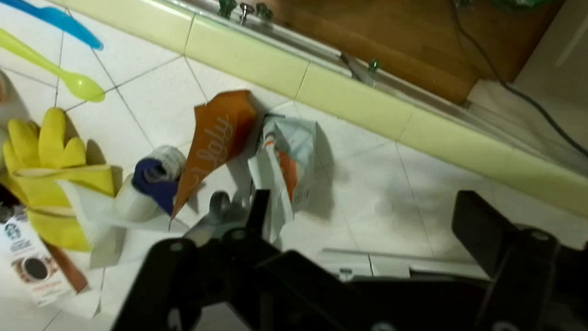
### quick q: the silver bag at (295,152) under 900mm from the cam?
Yes

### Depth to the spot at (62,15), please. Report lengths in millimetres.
~430mm

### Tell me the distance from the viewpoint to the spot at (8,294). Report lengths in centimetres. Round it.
~61cm

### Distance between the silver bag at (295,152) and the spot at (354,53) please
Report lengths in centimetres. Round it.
~102cm

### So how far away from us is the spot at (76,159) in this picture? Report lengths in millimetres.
~472mm

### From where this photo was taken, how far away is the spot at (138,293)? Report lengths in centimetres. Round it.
~9cm

